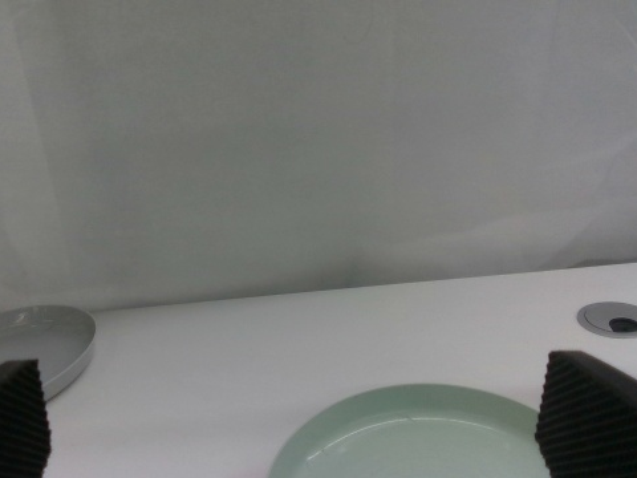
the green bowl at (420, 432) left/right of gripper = right
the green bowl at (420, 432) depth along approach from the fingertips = 230 mm
